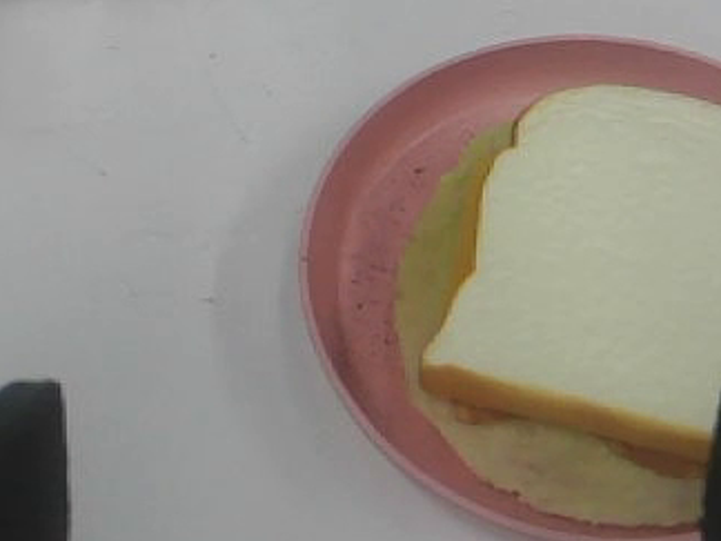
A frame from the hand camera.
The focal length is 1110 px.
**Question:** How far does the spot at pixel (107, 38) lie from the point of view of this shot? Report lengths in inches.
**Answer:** roughly 20.0 in

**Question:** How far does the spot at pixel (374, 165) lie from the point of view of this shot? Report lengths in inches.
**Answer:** roughly 16.9 in

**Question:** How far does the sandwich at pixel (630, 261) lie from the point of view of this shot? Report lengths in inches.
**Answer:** roughly 14.0 in

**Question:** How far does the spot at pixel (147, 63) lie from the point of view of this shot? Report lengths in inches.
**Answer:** roughly 19.5 in

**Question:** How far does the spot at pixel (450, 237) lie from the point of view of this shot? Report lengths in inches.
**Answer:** roughly 15.8 in

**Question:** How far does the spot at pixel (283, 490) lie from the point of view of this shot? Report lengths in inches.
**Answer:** roughly 14.8 in

